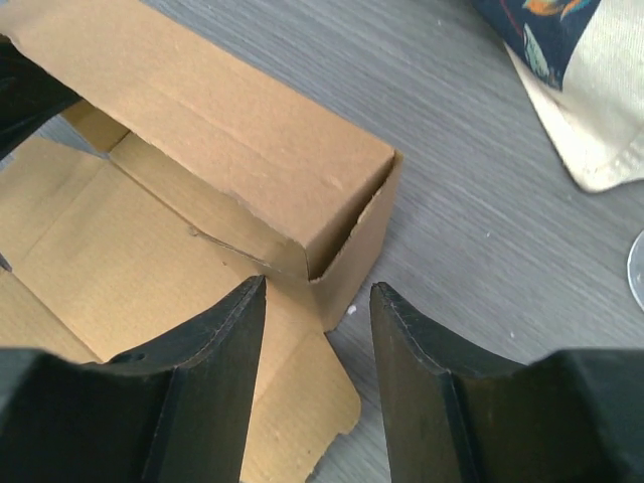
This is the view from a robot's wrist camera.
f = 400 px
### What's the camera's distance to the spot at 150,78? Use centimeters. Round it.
15

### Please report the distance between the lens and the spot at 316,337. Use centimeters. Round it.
21

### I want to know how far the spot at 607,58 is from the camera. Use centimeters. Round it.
17

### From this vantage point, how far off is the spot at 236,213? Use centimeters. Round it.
23

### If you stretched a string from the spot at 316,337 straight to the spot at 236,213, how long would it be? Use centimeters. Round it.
9

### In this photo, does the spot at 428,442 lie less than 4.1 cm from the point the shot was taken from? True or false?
false

